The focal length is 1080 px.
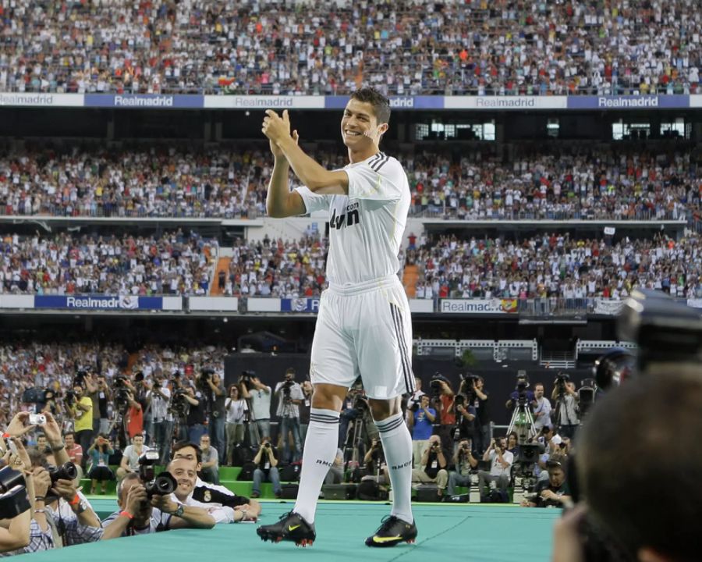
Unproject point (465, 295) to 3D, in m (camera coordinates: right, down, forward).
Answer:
(3.82, 0.48, 36.03)

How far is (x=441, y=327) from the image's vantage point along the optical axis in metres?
38.0

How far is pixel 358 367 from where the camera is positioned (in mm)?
5637

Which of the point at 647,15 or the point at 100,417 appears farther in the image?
the point at 647,15

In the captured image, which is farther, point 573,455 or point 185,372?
point 185,372

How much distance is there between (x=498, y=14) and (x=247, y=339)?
52.8ft

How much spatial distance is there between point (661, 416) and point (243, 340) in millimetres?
35750

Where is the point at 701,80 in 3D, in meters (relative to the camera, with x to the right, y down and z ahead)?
(12.56, -7.19, 38.62)

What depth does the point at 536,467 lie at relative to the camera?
15.9 meters

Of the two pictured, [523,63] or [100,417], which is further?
[523,63]

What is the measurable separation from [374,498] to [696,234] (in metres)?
25.4

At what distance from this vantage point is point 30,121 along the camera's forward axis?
4122 centimetres

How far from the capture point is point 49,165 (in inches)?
1617

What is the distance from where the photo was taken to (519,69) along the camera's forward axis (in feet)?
130

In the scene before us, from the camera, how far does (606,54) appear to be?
39844 millimetres

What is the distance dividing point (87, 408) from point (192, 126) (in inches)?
928

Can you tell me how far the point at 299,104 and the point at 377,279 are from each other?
33836 millimetres

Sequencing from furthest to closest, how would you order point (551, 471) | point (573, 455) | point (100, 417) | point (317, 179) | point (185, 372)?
point (185, 372) → point (100, 417) → point (551, 471) → point (317, 179) → point (573, 455)

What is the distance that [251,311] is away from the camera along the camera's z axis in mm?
36656

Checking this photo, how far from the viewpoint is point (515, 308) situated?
35188 millimetres

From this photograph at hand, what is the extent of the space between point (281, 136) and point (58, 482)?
81.0 inches

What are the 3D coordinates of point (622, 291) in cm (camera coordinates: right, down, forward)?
(889, 35, 3538)

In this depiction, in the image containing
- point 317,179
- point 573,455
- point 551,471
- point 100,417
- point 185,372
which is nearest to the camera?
point 573,455
